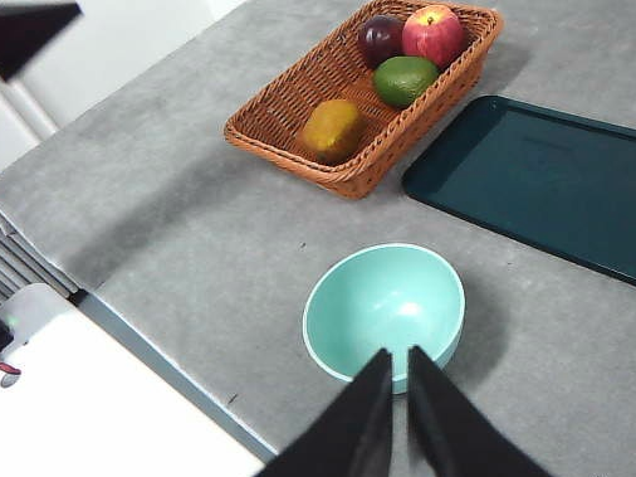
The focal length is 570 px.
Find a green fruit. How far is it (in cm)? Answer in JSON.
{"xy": [405, 81], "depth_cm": 59.8}
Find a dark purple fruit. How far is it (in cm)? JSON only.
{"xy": [381, 40], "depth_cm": 64.7}
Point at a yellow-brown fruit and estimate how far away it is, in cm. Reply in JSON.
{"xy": [333, 126], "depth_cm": 57.5}
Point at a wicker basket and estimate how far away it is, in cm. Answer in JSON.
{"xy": [287, 139], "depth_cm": 65.2}
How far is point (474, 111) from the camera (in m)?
0.618
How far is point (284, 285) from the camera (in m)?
0.519
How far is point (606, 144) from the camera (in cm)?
54.0
